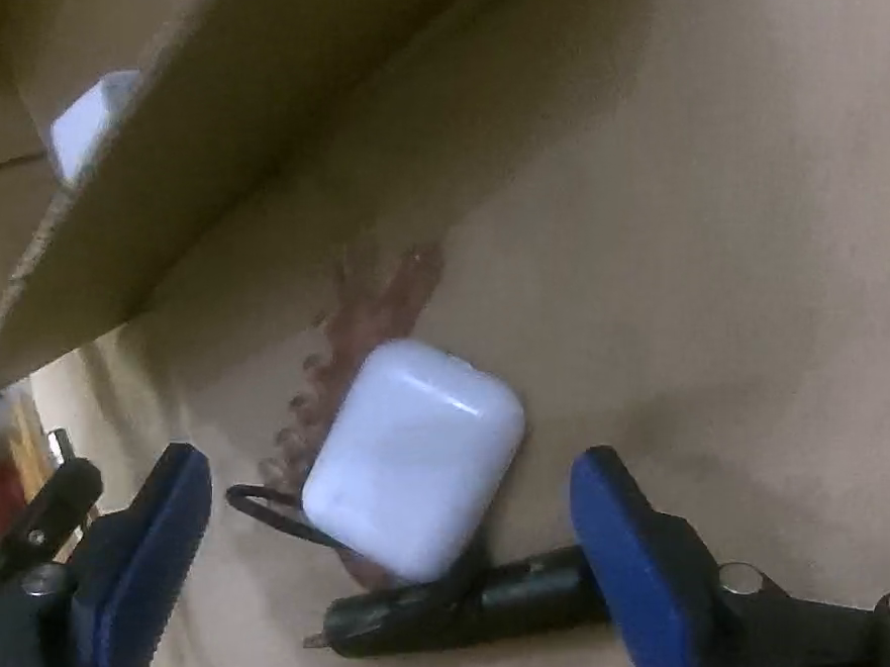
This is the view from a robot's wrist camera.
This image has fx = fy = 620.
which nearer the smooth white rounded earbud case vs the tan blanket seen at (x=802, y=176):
The tan blanket.
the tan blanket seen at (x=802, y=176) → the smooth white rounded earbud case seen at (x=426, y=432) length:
93 mm.
